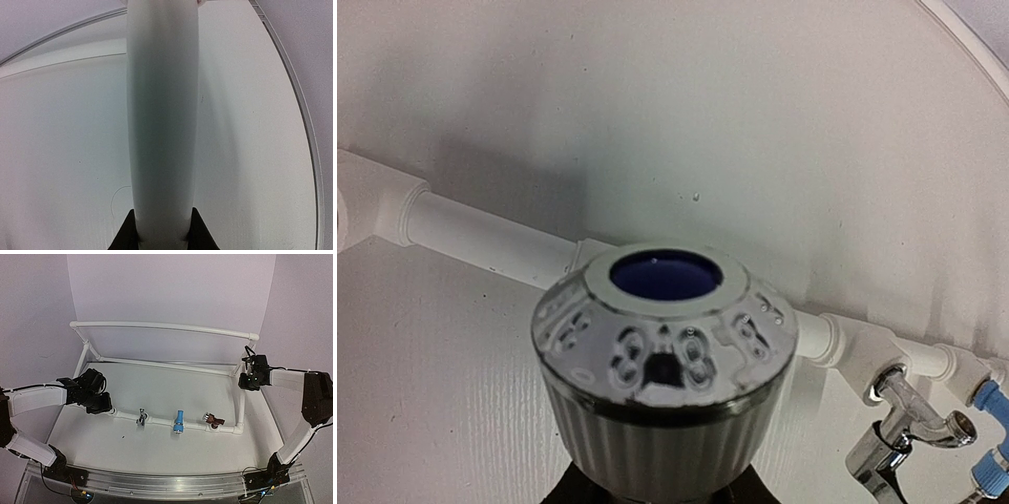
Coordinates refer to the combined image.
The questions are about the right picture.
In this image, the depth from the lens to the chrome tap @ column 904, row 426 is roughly 143 millimetres.
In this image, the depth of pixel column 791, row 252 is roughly 215 millimetres.
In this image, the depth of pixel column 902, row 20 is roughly 274 millimetres.
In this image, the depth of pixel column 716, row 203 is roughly 202 millimetres.
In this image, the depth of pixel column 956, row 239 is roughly 272 millimetres.
